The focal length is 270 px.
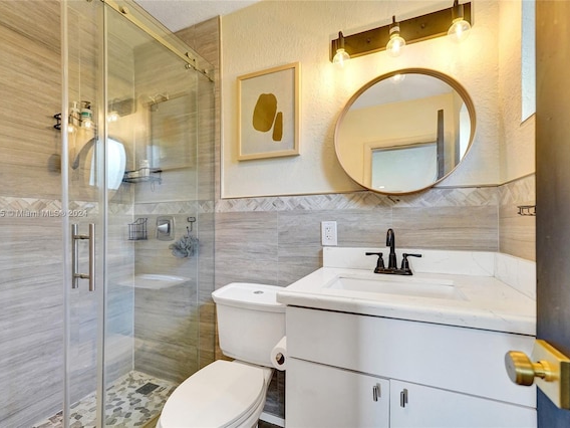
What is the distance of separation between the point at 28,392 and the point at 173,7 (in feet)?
7.54

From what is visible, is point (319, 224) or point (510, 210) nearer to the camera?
point (510, 210)

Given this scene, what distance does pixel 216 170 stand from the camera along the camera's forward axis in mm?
1671

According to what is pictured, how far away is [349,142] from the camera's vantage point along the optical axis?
4.38ft

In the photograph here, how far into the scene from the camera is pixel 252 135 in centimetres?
156

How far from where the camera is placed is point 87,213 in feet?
3.64

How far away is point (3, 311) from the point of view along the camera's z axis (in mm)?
1300

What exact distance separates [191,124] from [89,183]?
75cm

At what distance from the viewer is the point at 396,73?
4.12ft

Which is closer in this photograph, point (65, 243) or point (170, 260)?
point (65, 243)

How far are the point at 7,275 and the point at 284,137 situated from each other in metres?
1.58

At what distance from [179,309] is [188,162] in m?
0.92

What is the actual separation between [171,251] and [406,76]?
5.19 feet

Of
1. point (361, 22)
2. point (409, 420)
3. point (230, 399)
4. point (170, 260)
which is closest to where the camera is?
point (409, 420)

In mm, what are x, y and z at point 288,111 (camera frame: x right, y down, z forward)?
(19, -567, 1477)

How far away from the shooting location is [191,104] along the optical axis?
1687mm

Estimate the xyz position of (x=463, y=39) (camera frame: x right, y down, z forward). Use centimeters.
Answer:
(77, -75, 117)

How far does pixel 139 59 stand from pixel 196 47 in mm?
453

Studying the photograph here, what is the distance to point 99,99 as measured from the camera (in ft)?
3.89

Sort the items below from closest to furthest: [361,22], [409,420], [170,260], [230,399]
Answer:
[409,420] < [230,399] < [361,22] < [170,260]

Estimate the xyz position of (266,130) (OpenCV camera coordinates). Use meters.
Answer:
(-0.11, -0.48, 1.53)

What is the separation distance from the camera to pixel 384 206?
1292 mm

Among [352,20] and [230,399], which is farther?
[352,20]
